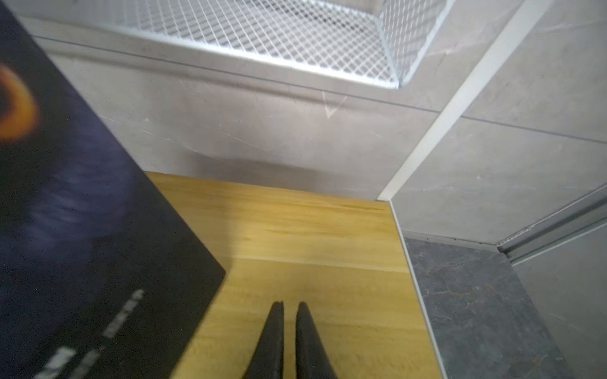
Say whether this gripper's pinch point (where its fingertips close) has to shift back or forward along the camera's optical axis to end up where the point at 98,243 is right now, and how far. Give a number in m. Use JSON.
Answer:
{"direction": "back", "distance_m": 0.025}

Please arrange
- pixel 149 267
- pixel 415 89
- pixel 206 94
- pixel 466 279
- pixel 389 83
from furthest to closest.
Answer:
1. pixel 466 279
2. pixel 206 94
3. pixel 415 89
4. pixel 389 83
5. pixel 149 267

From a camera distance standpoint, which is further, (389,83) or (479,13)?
(479,13)

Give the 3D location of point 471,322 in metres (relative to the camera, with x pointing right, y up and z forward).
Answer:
(0.289, -0.196, 0.336)

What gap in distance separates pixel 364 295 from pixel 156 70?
309 mm

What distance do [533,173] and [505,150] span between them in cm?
7.5

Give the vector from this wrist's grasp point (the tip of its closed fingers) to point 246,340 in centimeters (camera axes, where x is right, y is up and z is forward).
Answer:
(-2.1, -2.1, 1.4)

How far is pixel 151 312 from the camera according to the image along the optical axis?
86 millimetres

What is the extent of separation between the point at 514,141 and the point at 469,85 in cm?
26.5

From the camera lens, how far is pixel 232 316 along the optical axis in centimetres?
11.4

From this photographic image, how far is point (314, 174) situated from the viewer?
0.353m

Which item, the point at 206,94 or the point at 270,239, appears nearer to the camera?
the point at 270,239

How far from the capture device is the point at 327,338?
114 millimetres

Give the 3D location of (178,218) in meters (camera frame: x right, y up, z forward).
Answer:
(-0.049, -0.012, 0.095)

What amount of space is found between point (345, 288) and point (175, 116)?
0.298 metres

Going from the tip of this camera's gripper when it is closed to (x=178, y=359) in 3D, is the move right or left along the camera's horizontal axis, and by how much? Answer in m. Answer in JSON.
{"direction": "left", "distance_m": 0.050}

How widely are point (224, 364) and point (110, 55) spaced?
322mm

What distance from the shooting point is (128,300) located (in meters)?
0.078

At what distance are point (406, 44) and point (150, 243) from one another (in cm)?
17.1

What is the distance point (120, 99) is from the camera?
0.939 feet

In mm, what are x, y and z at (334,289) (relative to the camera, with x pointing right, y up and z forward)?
(27, -57, 130)

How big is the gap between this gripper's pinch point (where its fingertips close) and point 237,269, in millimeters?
46

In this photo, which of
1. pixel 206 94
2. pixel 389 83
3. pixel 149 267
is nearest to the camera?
pixel 149 267

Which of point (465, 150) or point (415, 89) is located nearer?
point (415, 89)

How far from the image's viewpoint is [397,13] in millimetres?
151

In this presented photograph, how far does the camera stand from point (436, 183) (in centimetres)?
34.6

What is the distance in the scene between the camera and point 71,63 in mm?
258
